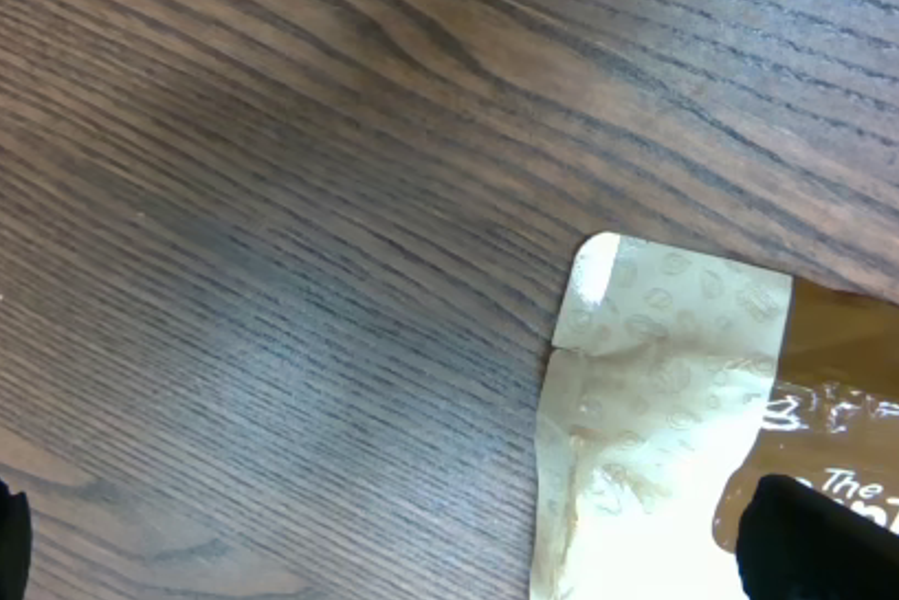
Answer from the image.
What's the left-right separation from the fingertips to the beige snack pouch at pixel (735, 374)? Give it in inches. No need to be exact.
Right: 3 in

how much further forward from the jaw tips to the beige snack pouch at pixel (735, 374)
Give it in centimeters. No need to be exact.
Approx. 6 cm

